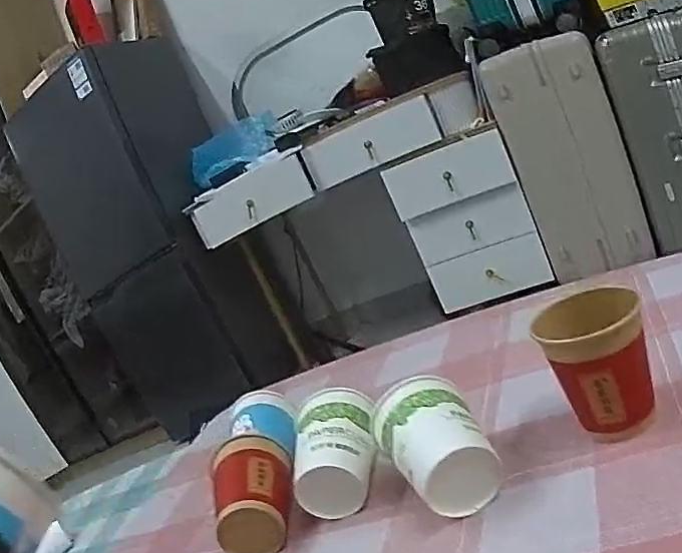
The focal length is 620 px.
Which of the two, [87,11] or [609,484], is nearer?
[609,484]

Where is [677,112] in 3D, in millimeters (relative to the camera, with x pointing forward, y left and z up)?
(1388, -808, 471)

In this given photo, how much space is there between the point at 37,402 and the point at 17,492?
2879 millimetres

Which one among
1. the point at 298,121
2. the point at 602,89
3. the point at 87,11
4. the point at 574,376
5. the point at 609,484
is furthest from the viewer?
the point at 87,11

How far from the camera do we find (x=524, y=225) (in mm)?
1675

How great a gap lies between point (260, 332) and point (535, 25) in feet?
4.48

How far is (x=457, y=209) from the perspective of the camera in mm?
1723

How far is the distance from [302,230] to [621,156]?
1.25 meters

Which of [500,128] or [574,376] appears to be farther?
[500,128]

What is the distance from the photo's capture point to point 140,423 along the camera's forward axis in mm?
2529

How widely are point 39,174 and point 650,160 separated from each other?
201.4 centimetres

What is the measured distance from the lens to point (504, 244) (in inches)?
67.61

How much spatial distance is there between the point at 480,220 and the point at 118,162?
3.942 ft

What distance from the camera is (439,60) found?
1.67 m

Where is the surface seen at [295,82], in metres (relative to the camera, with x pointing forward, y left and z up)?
(2.190, 0.200, 0.712)

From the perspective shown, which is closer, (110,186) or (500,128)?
(500,128)

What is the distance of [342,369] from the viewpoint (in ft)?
2.42

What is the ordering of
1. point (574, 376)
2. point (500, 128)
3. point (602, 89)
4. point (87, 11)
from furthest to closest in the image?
point (87, 11) → point (500, 128) → point (602, 89) → point (574, 376)

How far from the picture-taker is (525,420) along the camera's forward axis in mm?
434

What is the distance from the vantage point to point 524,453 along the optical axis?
1.295 ft

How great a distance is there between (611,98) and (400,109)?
56.1 cm

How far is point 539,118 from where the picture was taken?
154.7cm

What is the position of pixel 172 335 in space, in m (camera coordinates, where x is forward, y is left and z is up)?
(2.147, 0.606, -0.175)
